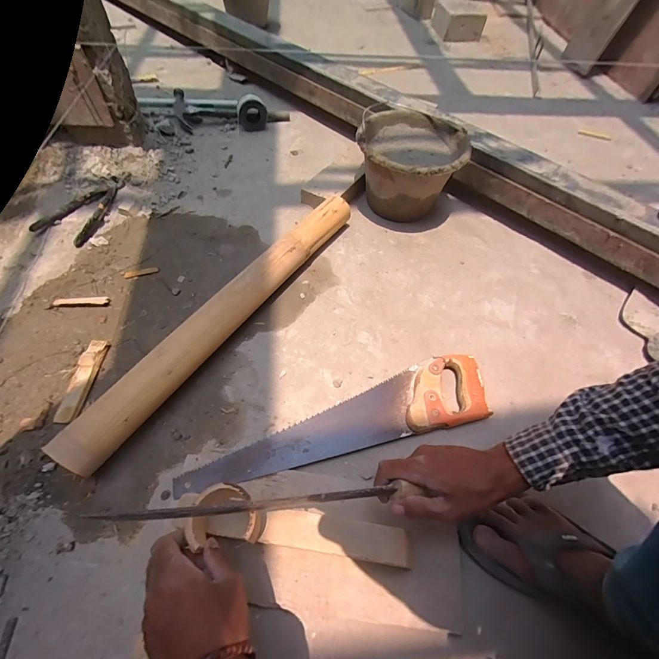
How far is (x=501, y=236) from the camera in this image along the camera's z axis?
81.5 cm

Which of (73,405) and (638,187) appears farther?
(638,187)

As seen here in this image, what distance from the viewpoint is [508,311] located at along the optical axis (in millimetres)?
689

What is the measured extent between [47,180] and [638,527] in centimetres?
133.2

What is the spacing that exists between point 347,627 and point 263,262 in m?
0.543

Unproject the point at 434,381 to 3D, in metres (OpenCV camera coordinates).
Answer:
(0.172, 0.085, 0.570)

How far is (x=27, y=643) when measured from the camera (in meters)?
0.385

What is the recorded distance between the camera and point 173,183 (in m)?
0.864

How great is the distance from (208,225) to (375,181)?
0.387m

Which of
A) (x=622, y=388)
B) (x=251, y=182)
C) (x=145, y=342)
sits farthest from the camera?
(x=251, y=182)

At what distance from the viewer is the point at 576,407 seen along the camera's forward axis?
1.173 ft

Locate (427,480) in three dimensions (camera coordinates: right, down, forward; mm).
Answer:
(104, 162, 370)

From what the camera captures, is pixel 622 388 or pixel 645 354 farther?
pixel 645 354

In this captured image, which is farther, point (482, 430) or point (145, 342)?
point (145, 342)

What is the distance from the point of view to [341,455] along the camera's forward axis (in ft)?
1.679

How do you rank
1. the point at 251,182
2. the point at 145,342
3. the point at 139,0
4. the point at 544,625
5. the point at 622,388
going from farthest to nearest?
the point at 139,0 → the point at 251,182 → the point at 145,342 → the point at 544,625 → the point at 622,388

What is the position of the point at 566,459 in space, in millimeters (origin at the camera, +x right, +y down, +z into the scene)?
(235, 128, 343)

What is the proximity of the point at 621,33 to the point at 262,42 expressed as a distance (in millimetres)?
1526

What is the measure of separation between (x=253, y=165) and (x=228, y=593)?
92.0cm

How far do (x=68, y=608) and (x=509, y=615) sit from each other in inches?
21.07

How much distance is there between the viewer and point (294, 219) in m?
0.808

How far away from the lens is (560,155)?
1086 mm

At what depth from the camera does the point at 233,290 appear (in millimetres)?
600
